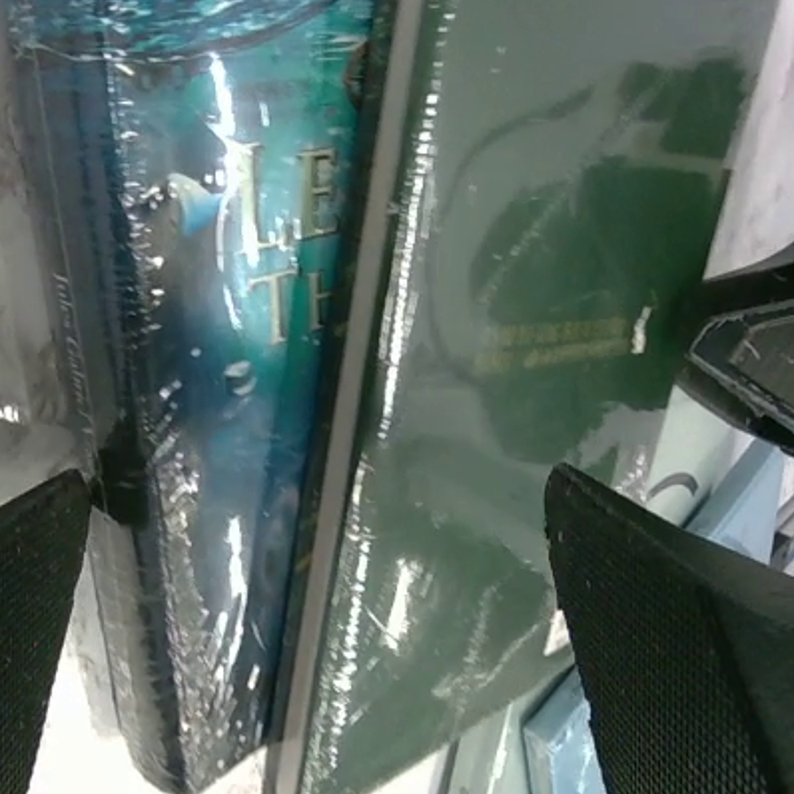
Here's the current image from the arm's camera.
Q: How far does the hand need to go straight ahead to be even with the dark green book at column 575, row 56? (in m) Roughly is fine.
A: 0.07 m.
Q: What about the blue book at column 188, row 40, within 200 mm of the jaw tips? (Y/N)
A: Y.
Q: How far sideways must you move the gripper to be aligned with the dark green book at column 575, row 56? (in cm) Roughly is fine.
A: Right 5 cm.
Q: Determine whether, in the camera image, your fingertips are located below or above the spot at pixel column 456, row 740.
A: Above.
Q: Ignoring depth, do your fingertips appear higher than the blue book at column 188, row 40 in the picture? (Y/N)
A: N.
